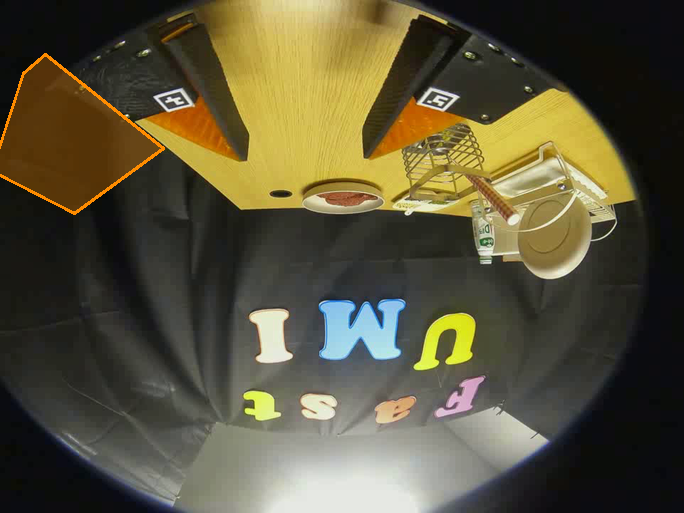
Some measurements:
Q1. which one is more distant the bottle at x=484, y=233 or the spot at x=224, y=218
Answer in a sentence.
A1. The spot at x=224, y=218 lies farther out.

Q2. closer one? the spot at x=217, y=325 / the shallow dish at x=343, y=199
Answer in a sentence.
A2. The closer one is the shallow dish at x=343, y=199.

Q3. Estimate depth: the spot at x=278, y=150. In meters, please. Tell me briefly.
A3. About 0.292 meters from the camera.

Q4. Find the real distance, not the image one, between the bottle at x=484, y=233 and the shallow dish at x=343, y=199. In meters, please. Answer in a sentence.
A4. My estimate is 0.400 meters.

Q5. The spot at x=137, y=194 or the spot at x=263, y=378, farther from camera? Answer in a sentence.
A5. The spot at x=263, y=378, it's more distant.

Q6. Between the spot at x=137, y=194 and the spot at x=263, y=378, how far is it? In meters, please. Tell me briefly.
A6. 1.006 meters

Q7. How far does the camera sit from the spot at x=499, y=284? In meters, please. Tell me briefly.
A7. Around 0.942 meters.

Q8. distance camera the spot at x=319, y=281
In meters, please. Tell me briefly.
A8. Around 0.892 meters.

